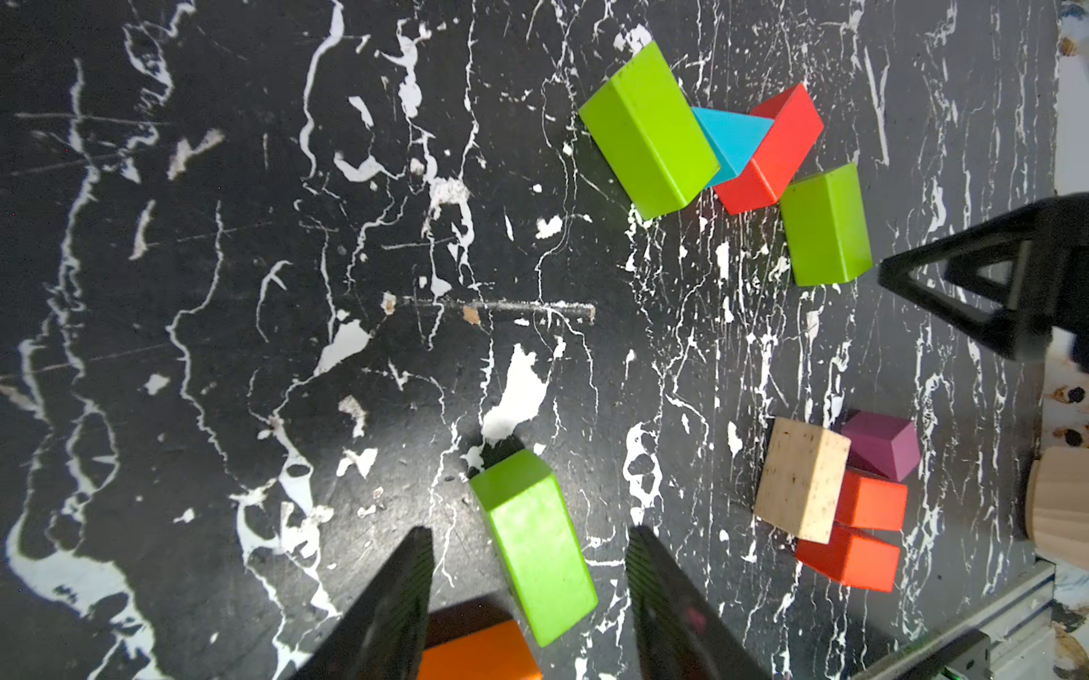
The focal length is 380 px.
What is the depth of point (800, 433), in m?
0.224
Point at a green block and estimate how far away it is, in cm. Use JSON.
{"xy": [532, 547], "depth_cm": 14.3}
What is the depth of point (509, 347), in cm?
16.8
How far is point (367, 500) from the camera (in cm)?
14.7
